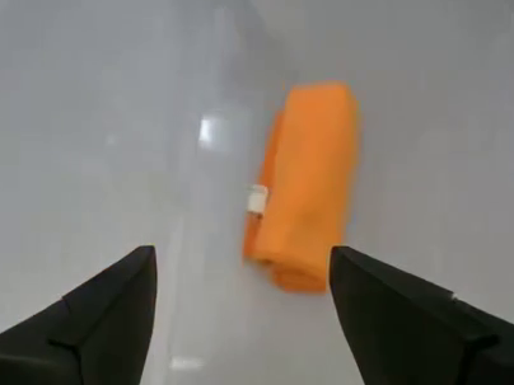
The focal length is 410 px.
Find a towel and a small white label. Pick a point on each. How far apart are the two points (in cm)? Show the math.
Towel: pixel (295, 233), depth ≈ 26.7 cm
Small white label: pixel (258, 195), depth ≈ 29.3 cm
Offset across the image ≈ 3.2 cm
Depth offset = 29.3 - 26.7 = 2.6 cm
Distance = sqrt(offset across the image^2 + depth offset^2) = sqrt(3.2^2 + 2.6^2) = 4.1 cm
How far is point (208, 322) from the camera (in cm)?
30.0
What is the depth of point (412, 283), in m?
0.082
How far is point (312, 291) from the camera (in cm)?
29.5
